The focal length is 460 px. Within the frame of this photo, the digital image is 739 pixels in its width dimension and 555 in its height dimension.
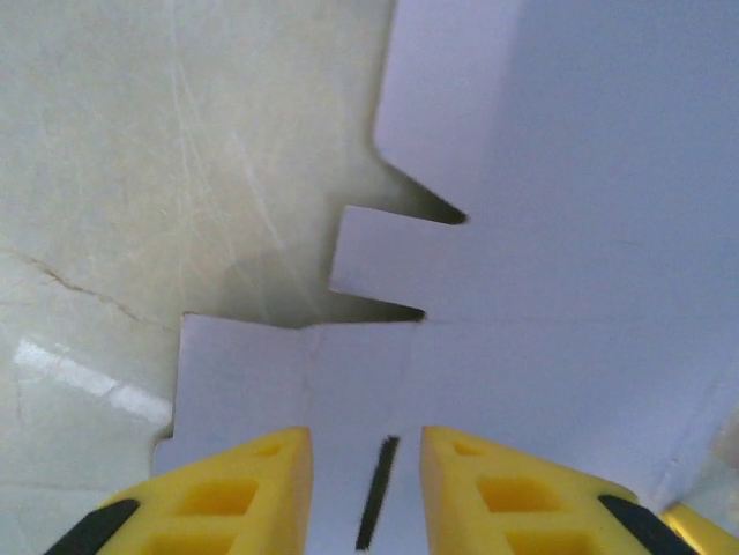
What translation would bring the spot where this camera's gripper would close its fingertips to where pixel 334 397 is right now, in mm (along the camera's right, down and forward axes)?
(-10, 1, 47)

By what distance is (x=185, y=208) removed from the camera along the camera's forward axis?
104mm

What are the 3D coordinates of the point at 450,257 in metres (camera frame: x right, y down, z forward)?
(0.027, -0.007, 0.140)

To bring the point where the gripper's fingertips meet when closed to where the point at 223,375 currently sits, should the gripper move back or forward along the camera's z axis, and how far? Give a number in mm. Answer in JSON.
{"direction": "forward", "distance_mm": 31}

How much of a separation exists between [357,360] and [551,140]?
3.54 inches

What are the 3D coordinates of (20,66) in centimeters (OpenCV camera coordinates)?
(-6.3, -3.9, 8.3)

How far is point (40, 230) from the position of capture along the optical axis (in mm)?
94

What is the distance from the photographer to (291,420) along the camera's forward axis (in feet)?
0.449

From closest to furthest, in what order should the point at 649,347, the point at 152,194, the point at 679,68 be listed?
1. the point at 152,194
2. the point at 679,68
3. the point at 649,347

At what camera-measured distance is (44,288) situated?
98 millimetres

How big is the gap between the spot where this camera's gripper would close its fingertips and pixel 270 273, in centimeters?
5.1

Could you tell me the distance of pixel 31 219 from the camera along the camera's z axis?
9.2 cm

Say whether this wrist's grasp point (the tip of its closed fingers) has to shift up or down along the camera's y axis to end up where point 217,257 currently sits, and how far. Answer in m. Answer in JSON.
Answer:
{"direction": "up", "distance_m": 0.041}

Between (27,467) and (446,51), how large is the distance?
0.147 m

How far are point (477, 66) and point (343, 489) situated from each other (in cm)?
13.9

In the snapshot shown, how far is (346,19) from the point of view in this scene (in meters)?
0.104

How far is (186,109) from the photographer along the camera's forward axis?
0.097m

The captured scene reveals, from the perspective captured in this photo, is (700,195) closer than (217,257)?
No

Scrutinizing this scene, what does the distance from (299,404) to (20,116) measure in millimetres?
97

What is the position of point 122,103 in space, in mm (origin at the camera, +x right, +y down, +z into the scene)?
(-49, -36, 92)

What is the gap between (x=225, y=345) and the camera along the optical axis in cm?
12.1

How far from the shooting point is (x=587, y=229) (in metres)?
0.159

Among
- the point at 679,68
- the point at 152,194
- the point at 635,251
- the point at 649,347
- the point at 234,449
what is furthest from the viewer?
the point at 649,347

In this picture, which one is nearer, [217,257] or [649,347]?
[217,257]

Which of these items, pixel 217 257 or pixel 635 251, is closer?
pixel 217 257

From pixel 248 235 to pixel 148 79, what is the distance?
0.040m

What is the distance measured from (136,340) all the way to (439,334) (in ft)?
0.292
